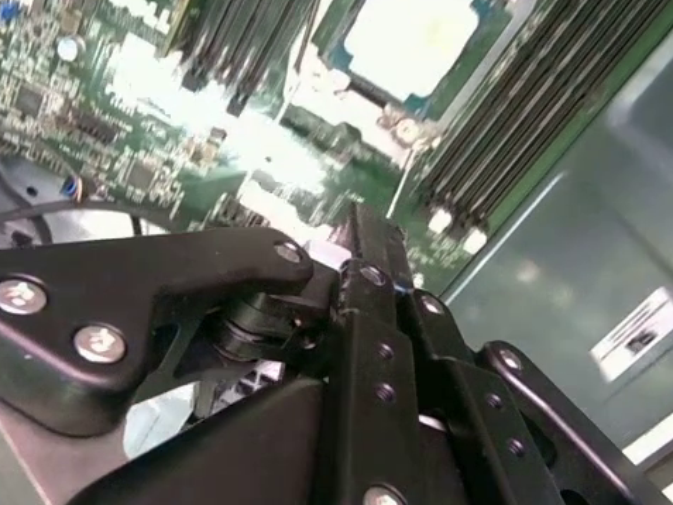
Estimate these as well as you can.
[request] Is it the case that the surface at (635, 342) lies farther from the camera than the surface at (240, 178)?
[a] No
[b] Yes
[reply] a
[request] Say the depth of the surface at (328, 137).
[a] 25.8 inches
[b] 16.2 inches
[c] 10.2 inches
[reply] c
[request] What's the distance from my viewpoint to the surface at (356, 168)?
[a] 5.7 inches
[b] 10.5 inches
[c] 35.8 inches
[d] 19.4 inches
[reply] b
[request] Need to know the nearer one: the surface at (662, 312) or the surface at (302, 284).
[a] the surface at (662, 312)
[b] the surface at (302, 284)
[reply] b
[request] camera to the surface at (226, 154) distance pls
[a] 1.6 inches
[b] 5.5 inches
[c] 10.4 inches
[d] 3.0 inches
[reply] c
